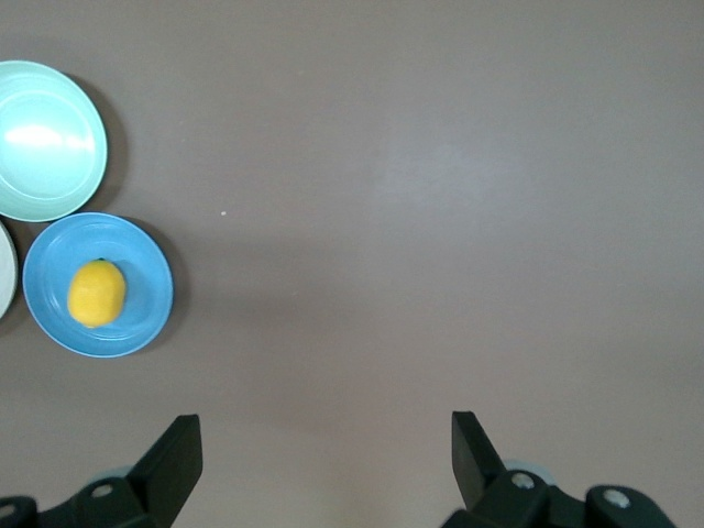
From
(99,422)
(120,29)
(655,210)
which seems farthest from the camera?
(99,422)

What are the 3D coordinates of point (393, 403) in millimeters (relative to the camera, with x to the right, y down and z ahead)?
(56, 200, 617)

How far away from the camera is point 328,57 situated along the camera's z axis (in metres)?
0.548

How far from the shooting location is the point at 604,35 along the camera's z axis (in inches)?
21.47

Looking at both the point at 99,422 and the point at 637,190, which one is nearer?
the point at 637,190

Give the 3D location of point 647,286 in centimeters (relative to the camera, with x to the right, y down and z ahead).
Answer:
(41.2, 2.9, 59.4)

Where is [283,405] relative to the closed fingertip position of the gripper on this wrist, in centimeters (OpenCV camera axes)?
(-9.3, 14.3, 45.4)

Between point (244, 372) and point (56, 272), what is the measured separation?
290 millimetres

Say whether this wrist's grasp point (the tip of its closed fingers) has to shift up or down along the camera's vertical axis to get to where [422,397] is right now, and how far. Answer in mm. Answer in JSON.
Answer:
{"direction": "down", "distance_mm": 132}

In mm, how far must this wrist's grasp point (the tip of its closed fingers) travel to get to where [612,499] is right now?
98

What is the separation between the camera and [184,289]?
1.943 feet

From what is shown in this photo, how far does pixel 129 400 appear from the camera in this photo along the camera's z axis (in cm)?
61.6

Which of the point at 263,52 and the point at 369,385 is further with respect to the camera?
the point at 369,385

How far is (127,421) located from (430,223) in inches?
20.67

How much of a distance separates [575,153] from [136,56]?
1.941ft

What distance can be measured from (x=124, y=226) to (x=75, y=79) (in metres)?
0.201

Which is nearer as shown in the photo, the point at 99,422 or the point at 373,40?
the point at 373,40

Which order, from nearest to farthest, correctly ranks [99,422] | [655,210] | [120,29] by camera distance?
[120,29]
[655,210]
[99,422]

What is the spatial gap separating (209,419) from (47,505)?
28.8 cm

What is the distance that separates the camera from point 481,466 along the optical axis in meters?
0.115

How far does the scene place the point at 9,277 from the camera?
1.850 ft

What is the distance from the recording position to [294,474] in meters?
0.634

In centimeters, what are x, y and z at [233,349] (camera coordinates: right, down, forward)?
(-17.2, 11.9, 60.5)

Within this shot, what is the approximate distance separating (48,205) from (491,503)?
64.9 centimetres

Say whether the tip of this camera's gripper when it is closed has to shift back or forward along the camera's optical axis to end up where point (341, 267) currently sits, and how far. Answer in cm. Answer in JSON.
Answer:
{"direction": "forward", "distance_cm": 42.4}

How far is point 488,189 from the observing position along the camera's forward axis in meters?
0.573

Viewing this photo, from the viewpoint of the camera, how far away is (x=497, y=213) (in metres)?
0.578
